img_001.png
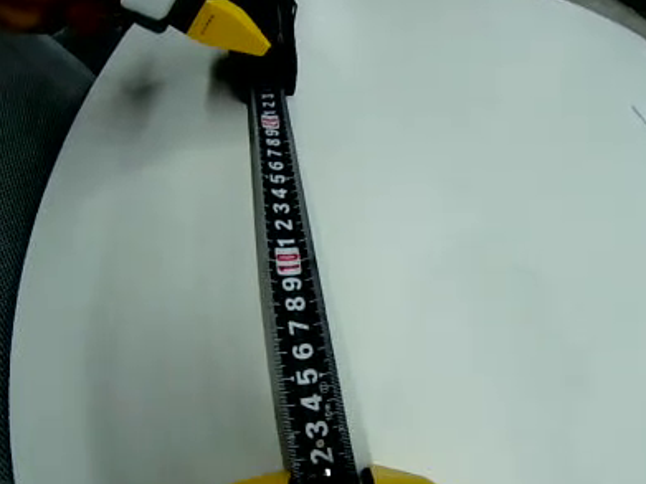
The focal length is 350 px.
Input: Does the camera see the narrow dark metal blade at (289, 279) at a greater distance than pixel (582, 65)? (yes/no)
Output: No.
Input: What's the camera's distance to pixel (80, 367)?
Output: About 13.9 cm.
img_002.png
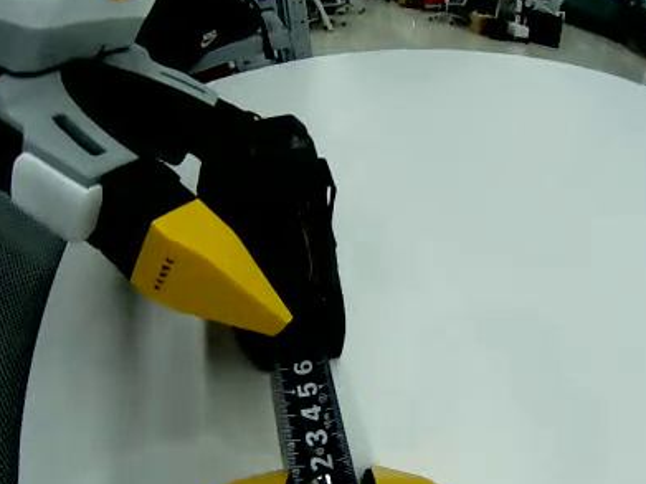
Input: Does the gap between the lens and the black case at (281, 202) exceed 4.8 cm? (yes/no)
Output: Yes.
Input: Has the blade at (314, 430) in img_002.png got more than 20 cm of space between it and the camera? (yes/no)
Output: No.
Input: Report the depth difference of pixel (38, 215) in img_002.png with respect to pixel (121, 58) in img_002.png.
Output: About -5.0 cm.
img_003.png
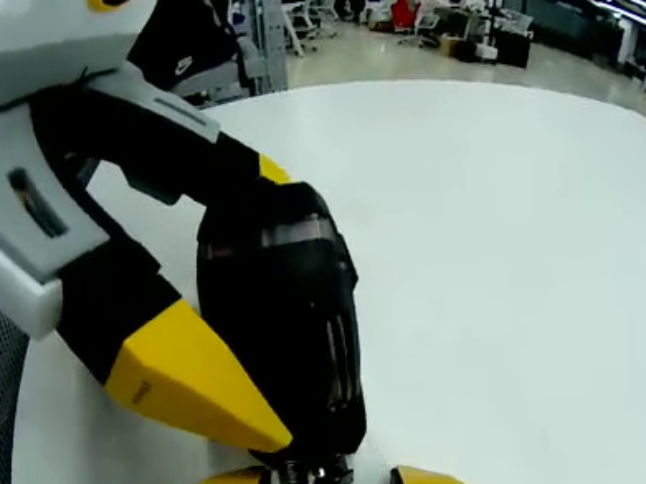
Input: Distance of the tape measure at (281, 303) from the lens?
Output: About 8.9 cm.
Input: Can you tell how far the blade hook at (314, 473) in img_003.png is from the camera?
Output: About 9.8 cm.
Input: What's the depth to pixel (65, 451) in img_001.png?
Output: About 11.5 cm.
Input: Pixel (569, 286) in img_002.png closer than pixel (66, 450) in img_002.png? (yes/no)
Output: No.
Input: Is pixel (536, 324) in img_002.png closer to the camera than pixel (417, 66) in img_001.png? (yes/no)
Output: Yes.
